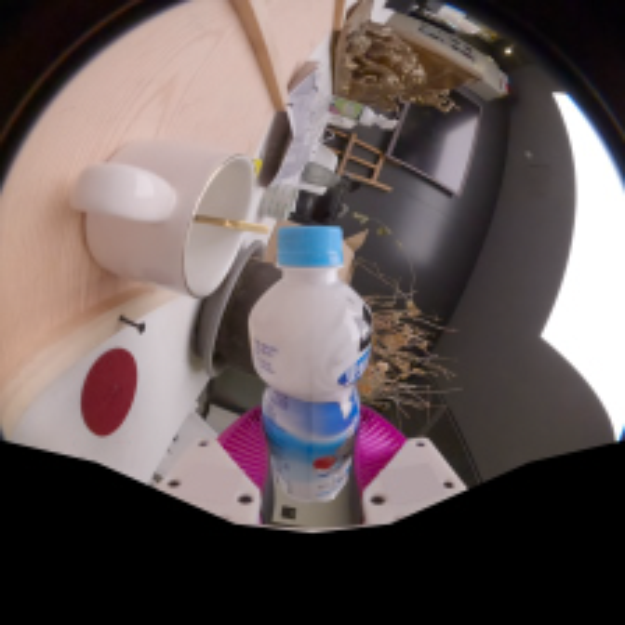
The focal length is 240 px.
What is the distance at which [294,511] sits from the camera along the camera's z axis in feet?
8.296

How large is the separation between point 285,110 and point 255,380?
350.7 centimetres

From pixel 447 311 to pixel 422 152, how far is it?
1853mm

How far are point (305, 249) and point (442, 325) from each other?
3071 millimetres

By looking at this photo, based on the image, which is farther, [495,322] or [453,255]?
[453,255]

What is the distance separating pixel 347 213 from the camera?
2275 millimetres

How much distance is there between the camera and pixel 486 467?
1.214 metres

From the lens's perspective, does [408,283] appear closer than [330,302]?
No

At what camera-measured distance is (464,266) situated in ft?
7.944

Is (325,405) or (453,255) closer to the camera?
(325,405)

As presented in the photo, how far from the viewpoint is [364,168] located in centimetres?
208.7

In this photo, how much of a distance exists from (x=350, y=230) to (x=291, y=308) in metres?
2.427

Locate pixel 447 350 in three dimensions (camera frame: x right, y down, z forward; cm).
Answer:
(155.1, 45.3, 250.2)

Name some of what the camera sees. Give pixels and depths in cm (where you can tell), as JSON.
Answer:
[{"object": "dark round tray", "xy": [232, 313], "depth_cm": 36.9}, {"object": "white cup", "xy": [146, 238], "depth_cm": 8.3}, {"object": "clear plastic water bottle", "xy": [311, 350]}, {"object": "white kettle-like vessel", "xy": [126, 210], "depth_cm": 6.1}, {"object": "red circle", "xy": [113, 383], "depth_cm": 14.8}]

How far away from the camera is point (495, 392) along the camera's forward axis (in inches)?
61.00

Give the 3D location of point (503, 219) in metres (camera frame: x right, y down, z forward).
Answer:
(2.146, -1.043, 1.954)

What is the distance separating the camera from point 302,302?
0.087m

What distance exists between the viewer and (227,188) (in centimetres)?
13.6
